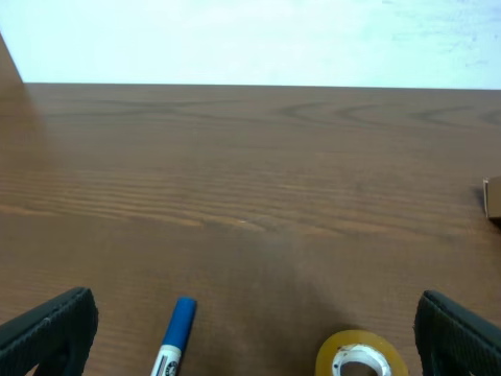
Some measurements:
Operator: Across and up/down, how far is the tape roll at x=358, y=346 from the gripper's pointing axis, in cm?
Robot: It's 7.0cm to the right and 11.5cm down.
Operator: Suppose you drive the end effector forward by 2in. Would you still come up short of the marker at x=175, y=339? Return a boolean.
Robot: true
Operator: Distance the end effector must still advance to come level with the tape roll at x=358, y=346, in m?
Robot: 0.081m ahead.
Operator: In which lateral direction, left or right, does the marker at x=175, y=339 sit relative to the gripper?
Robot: It's left for the marker at x=175, y=339.
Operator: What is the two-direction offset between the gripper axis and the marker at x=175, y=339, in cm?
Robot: It's 5.1cm to the left and 12.3cm down in the gripper's frame.
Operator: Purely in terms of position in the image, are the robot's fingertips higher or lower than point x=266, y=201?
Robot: The robot's fingertips are lower in the image.
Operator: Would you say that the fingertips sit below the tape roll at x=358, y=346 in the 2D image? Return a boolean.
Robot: False.
